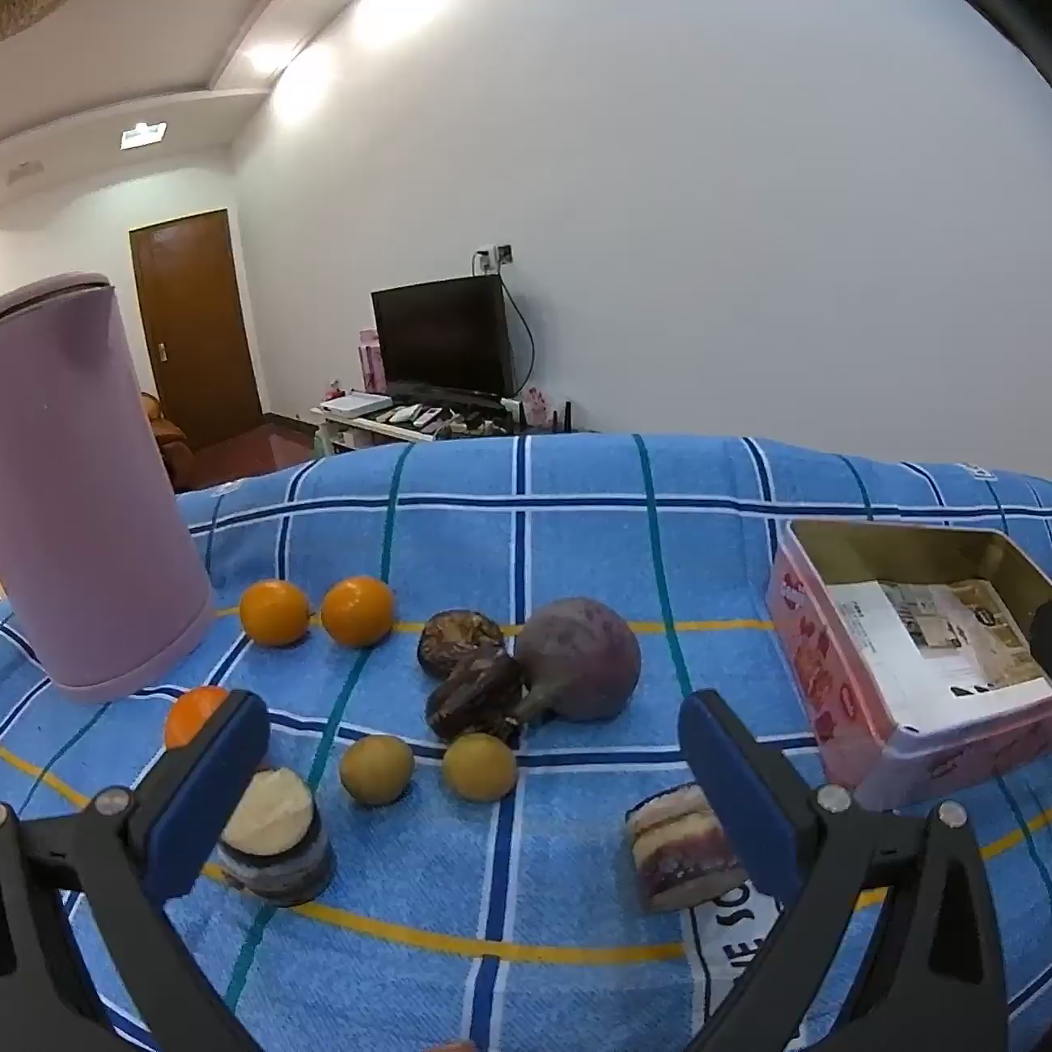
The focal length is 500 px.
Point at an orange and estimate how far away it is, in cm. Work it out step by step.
Position in the image: (357, 612)
Edges: (320, 611), (393, 611)
Apparent size = 393 - 320 = 73 px
Physical size ~ 3.8 cm
Distance = focal length * physical size / apparent size = 500 * 3.8 / 73 = 26.0 cm
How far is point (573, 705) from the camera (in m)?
0.18
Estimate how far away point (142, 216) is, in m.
2.65
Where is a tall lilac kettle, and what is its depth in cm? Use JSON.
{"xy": [91, 549], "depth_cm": 20.0}
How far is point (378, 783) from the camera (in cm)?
16.0
